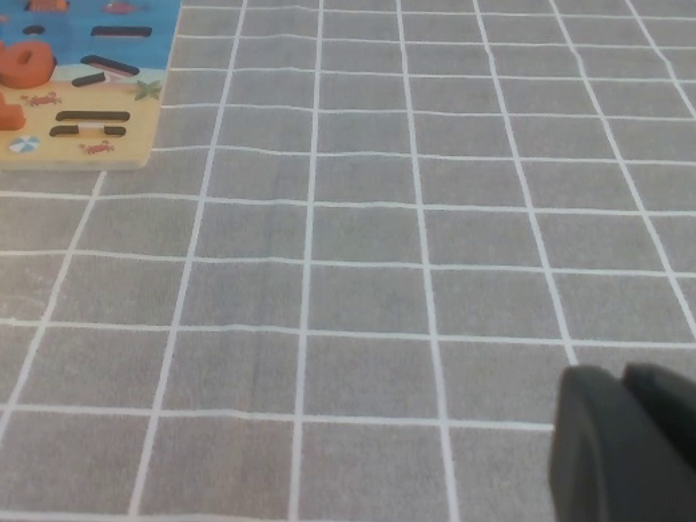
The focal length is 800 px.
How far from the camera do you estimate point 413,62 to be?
46.4cm

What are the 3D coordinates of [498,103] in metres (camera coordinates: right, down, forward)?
(0.079, -0.083, 0.431)

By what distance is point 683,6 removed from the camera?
0.514 meters

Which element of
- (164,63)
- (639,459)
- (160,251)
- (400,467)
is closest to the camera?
(639,459)

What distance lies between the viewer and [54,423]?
0.275 m

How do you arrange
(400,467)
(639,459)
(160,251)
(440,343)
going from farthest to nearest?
(160,251) → (440,343) → (400,467) → (639,459)

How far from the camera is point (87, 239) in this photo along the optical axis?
35.0 cm

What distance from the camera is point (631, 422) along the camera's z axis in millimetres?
93

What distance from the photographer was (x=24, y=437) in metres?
0.271

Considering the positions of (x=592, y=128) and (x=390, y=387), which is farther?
(x=592, y=128)

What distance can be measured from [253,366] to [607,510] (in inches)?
8.79

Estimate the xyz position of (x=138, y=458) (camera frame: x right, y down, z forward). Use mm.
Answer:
(-69, 65, 262)

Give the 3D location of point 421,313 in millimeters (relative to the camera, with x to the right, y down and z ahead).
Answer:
(28, 20, 313)

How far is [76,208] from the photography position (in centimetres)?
36.6

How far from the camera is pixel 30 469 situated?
261mm

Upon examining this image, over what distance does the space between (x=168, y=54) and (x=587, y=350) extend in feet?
0.968

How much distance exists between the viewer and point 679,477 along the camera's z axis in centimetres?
8.2

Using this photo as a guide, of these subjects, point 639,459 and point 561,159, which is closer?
point 639,459

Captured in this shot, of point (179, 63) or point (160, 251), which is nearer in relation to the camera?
point (160, 251)

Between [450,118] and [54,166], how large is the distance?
0.655 feet

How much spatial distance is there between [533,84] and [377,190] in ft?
0.416

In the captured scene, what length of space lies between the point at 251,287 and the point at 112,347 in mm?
59

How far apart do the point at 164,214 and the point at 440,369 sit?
14.8 centimetres
